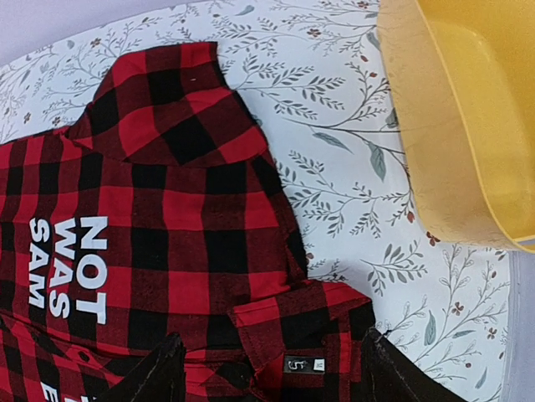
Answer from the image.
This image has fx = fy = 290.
Say whether the arm needs to shift left or right to align with the clothing at <147, 221>.
Answer: Left.
What is the lateral distance, with direction, from the gripper tips to the yellow bin at <460, 56>? Roughly is fine.
Answer: 242 mm right.
Give the up/down error between the gripper's forward axis and the yellow bin at <460, 56>, measured in the wrist camera view. Roughly is fine.
Answer: 134 mm up.
how far till the fingertips are even with the clothing at <147, 221>
Roughly is fine.
Answer: 151 mm.
